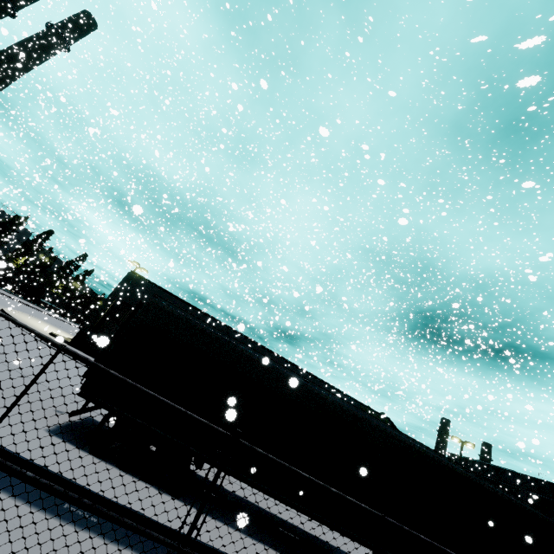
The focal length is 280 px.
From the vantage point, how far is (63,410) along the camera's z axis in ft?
25.5

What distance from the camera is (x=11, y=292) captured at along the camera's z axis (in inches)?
2197

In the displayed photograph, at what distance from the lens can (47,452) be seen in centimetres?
523

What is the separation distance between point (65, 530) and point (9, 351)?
37.8 feet

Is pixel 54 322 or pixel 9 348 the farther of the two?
pixel 54 322

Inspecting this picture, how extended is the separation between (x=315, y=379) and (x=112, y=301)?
68.0 ft

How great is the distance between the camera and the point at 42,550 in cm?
370

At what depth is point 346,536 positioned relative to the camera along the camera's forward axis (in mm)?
6801

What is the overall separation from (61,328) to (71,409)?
114 ft

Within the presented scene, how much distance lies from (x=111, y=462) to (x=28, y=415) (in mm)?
2175

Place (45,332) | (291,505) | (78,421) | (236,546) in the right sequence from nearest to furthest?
(236,546), (291,505), (78,421), (45,332)

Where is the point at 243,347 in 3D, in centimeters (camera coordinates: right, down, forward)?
(-93, 196, 771)

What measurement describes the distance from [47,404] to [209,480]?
17.1 feet

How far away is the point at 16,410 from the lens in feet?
20.4

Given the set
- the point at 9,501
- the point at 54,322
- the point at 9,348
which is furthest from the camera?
the point at 54,322

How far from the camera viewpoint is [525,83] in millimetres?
2277

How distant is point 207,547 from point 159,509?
3.72 ft

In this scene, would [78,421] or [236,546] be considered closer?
[236,546]

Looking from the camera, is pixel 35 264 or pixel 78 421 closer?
pixel 78 421

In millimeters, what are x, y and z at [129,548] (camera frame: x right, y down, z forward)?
(-2516, 4627, 4723)

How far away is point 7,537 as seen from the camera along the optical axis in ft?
11.3

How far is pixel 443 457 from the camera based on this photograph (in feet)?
26.8

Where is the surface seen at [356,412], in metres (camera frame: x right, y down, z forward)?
(2.26, 3.86, 7.89)
